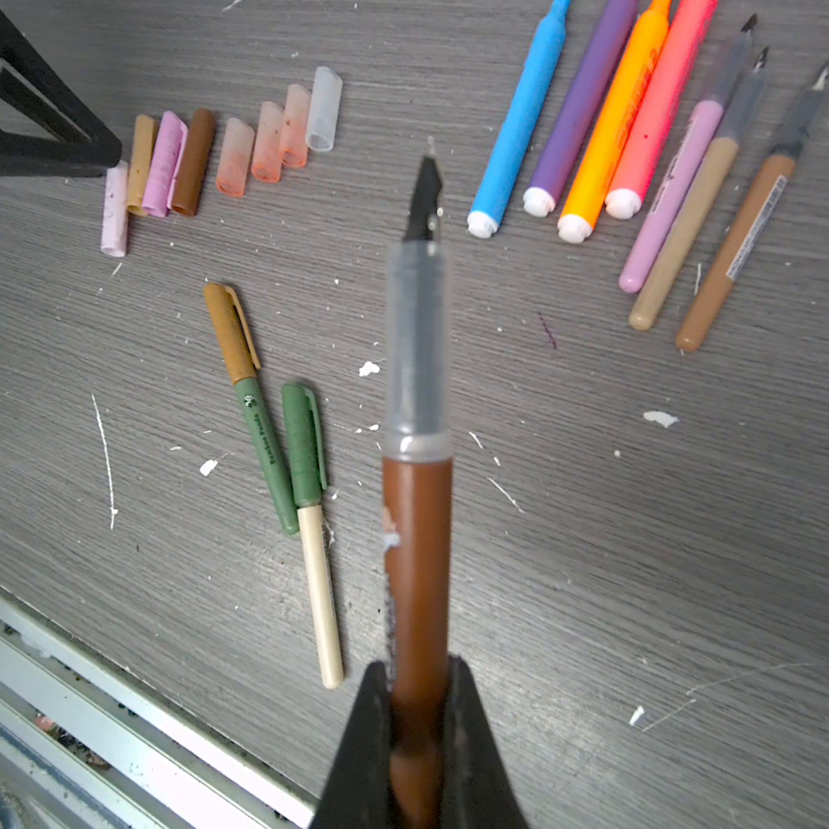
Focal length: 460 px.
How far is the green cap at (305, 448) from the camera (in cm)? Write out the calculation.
Real size ≈ 5.7 cm
Edge pixels: (298, 384), (312, 505)
Size in the image = √((312 - 298)² + (505 - 384)²) = 122 px
Distance from the camera = focal length · real size / size in the image = 460 · 5.7 / 122 = 21.5 cm
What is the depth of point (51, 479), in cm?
28.9
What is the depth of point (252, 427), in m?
0.241
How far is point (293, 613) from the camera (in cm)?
23.5
